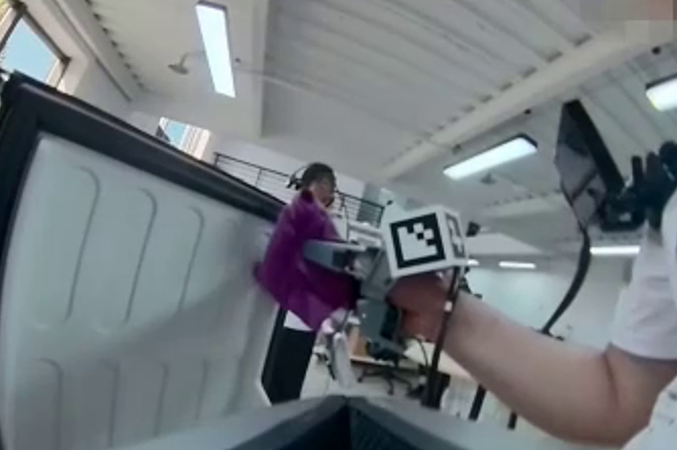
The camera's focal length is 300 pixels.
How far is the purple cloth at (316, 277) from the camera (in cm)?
37.4
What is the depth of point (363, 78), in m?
2.41
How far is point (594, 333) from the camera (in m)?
4.25
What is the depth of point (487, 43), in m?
1.65
